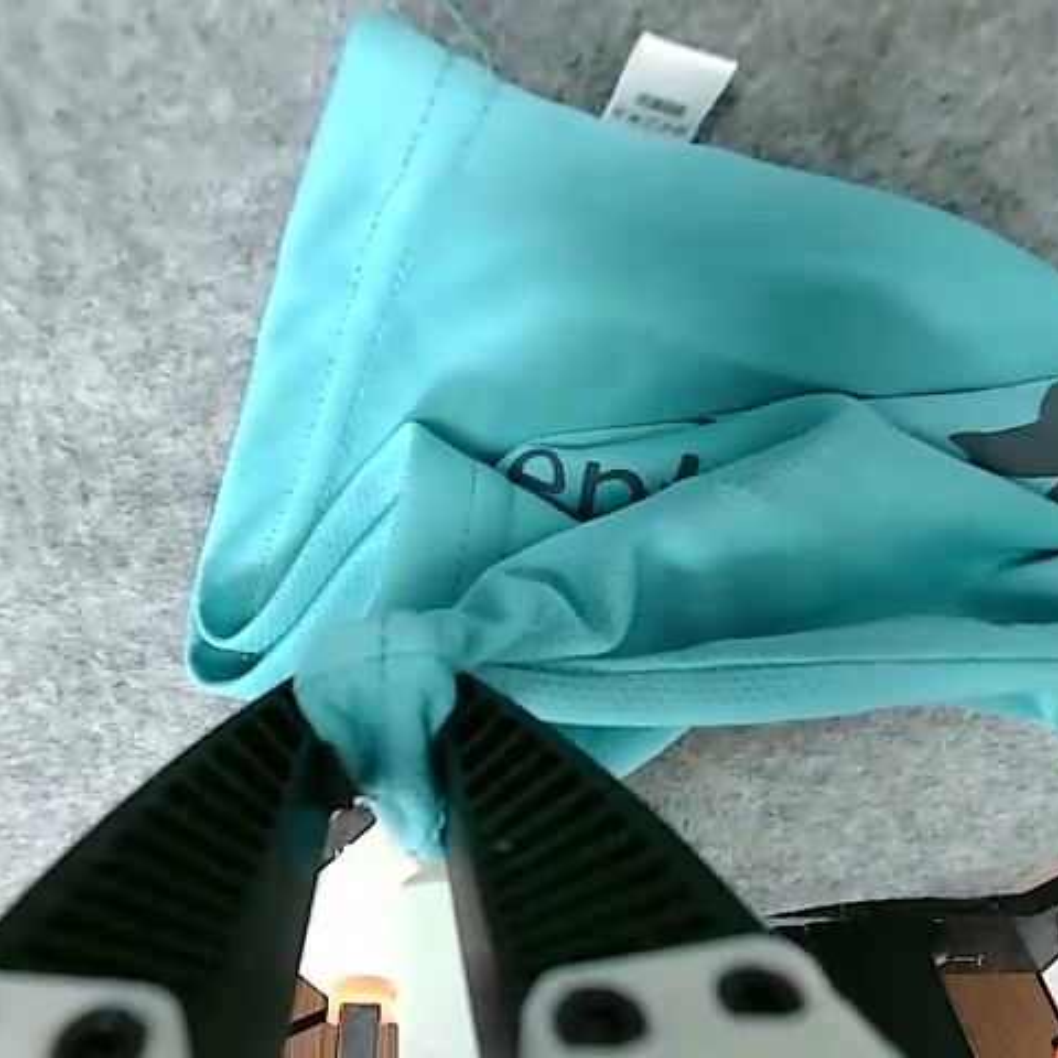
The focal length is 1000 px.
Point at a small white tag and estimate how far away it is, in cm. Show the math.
Location: (668, 87)
Opposite edges: (622, 73), (712, 103)
Size in pixels = √((712 − 622)² + (103 − 73)²) = 95 px
Actual size ≈ 1.3 cm
Depth = focal length × actual size / size in pixels = 1000 × 1.3 / 95 = 13.7 cm
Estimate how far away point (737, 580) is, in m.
0.163
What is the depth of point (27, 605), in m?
0.202
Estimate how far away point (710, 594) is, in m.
0.162
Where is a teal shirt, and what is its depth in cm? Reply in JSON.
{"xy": [655, 435], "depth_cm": 17.1}
